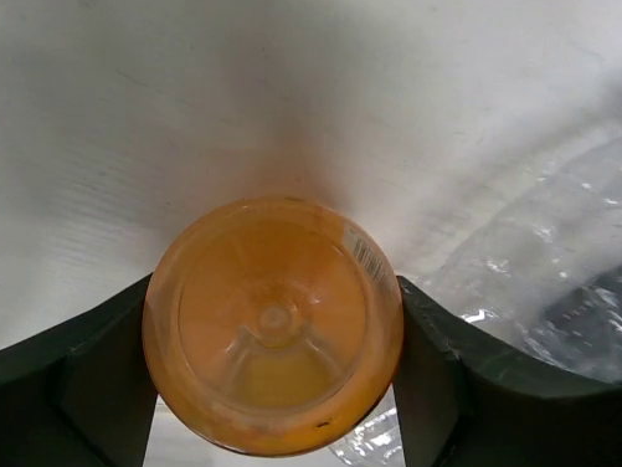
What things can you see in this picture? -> There is a round orange translucent object, two black gripper fingers, some crinkly clear plastic and a pale surface.
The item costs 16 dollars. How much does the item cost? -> 16 dollars
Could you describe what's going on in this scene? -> Two black gripper fingers are on either side of a round, orange, see-through object that looks like the end of a bottle or container. Behind it is a pale whitish surface with a faint orange glow. Crinkly clear plastic lies on the right, with something dark showing in or behind it.
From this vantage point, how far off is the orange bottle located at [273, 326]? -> Roughly 11.8 cm.
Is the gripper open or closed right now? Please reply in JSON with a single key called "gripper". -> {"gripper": "closed around an object"}
